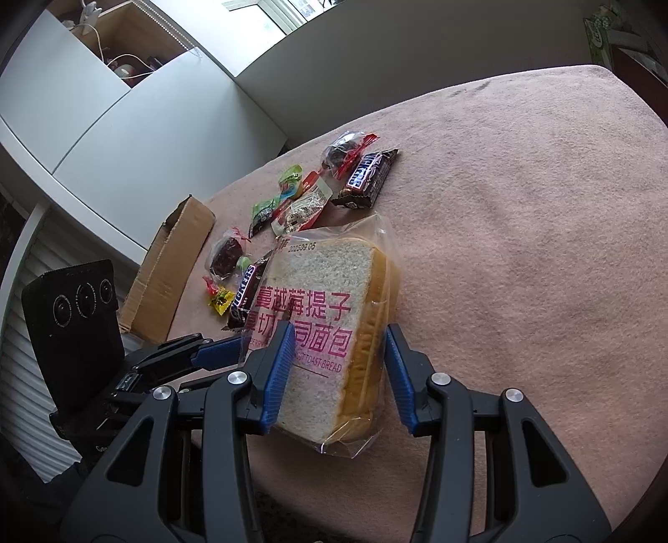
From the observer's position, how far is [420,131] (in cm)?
22.2

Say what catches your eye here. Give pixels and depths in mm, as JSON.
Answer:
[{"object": "bread", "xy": [324, 341], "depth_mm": 109}, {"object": "cardboard box", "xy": [167, 259], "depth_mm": 336}]

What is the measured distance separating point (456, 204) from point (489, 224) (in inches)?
1.18

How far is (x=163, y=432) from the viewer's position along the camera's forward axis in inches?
1.82

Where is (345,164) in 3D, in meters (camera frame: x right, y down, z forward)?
(0.010, -0.090, 0.222)

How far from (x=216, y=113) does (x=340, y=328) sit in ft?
2.654

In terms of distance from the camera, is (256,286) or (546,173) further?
(256,286)

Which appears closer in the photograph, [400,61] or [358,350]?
[358,350]

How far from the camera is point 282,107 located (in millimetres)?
758

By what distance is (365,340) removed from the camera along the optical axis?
0.103m

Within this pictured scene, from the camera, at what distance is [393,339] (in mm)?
101

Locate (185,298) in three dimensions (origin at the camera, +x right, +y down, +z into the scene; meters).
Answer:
(-0.222, 0.051, 0.336)

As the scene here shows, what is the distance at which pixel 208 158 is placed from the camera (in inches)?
24.36

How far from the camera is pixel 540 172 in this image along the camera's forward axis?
0.126 meters

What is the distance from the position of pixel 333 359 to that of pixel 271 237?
200mm

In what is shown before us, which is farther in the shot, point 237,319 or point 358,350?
point 237,319

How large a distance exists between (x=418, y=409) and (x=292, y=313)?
0.077 m

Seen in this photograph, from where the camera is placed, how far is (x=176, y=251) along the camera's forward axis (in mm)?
352
